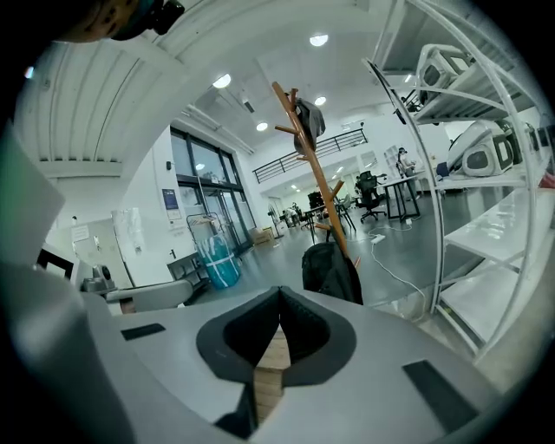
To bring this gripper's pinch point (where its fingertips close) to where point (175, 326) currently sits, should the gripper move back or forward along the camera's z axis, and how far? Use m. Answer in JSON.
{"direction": "back", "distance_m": 0.056}

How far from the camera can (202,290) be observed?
7.269ft

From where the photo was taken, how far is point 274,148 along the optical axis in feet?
19.190

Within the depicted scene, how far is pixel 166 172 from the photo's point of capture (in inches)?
86.55

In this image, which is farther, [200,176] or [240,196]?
[240,196]

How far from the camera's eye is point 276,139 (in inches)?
225.35

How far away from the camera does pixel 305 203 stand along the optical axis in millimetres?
5975

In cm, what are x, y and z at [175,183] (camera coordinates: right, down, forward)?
(-234.4, -87.3, 241.1)

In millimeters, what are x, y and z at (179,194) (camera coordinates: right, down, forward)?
(-2242, -613, 2447)

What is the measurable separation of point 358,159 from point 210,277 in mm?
6818

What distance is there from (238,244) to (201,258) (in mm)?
2229

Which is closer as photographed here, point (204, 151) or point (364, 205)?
point (364, 205)

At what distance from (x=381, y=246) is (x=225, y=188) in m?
4.756

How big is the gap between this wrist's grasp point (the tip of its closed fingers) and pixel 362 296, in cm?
123.3

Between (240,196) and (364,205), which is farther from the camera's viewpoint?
(240,196)

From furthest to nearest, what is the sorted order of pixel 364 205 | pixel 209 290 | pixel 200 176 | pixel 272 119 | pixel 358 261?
pixel 272 119 → pixel 200 176 → pixel 364 205 → pixel 209 290 → pixel 358 261

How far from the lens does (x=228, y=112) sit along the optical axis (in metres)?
3.667

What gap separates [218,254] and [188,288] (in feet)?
7.100

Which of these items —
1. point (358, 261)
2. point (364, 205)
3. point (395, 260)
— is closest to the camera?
point (358, 261)

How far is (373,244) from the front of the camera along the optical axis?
1.680 metres

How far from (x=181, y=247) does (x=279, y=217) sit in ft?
14.130

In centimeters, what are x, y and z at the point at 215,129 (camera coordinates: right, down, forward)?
(-234.9, -337.4, 388.4)

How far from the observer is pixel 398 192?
206.0cm

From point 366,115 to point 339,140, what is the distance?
1955mm

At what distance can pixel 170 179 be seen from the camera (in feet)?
7.513

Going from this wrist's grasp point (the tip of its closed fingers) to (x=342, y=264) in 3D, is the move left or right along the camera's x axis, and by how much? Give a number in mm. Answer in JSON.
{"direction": "right", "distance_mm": 218}

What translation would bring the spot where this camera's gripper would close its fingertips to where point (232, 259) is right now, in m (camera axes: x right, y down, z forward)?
(-0.878, 0.651, 2.212)
